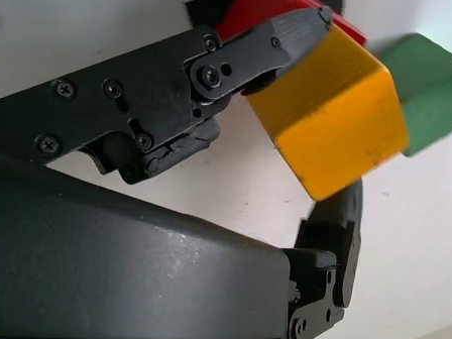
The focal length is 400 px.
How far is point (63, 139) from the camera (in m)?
0.075
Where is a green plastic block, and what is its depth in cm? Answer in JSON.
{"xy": [431, 77], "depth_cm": 20.5}
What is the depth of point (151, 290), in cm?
6.4
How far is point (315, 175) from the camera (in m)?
0.147
